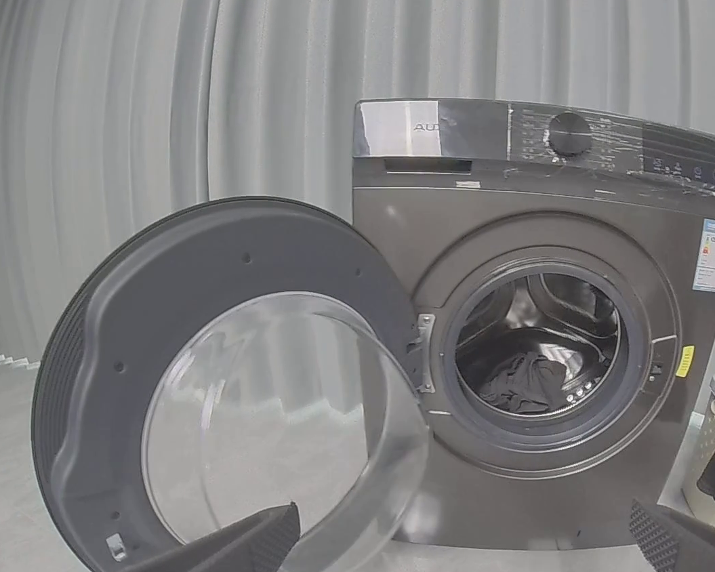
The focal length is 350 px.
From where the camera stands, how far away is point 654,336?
0.419 metres

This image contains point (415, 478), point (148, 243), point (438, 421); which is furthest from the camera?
point (438, 421)

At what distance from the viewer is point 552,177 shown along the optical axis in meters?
0.422

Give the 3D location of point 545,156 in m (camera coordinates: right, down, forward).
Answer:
(0.241, -0.183, 0.416)

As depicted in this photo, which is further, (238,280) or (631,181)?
(631,181)

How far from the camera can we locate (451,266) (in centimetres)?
50.8

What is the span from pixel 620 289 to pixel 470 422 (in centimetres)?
33.3

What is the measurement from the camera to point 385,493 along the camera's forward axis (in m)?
0.401

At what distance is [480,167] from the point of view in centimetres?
45.3

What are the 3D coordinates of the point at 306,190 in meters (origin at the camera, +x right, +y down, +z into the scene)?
(-0.162, -0.293, 1.109)

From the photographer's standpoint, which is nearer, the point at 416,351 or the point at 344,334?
the point at 344,334

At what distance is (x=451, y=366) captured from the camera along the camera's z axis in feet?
1.757

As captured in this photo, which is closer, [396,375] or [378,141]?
[396,375]

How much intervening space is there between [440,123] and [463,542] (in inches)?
31.45

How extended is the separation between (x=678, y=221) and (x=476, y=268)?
316 mm

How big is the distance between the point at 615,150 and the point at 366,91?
0.802m

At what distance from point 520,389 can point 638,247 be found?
38.1cm

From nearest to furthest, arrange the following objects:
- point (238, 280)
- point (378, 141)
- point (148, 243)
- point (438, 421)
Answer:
1. point (148, 243)
2. point (238, 280)
3. point (378, 141)
4. point (438, 421)

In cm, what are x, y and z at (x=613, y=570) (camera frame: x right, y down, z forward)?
(51.0, 61.1, 46.2)

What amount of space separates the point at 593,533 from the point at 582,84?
46.84 inches

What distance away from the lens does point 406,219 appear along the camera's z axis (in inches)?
19.98

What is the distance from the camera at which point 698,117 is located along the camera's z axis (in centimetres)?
70.8

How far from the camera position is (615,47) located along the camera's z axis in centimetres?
73.4
